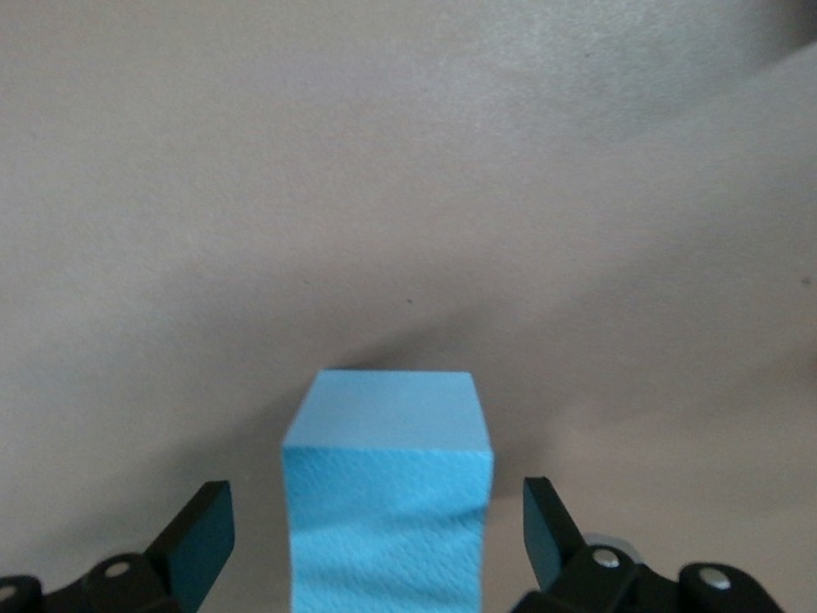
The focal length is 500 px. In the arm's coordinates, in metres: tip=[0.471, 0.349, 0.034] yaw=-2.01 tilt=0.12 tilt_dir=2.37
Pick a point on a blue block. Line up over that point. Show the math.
Blue block: at (389, 459)
Spot straight below the gripper: (379, 488)
Error right in the picture ≈ 0.006 m
Error up in the picture ≈ 0.026 m
Picture right, in the arm's axes = (cos(yaw), sin(yaw)) = (cos(-2.01), sin(-2.01)) = (-0.425, -0.905)
Picture up, in the arm's axes = (-sin(yaw), cos(yaw)) = (0.905, -0.425)
Move = error right · picture right + error up · picture up = 0.006 · (-0.425, -0.905) + 0.026 · (0.905, -0.425) = (0.021, -0.016) m
New position = tip + move = (0.471, 0.349) + (0.021, -0.016) = (0.492, 0.333) m
Length of the move = √(0.021² + (-0.016)²) = 0.026 m
Already lined up (within 0.02 m)? 0.026 ≥ 0.02, so no
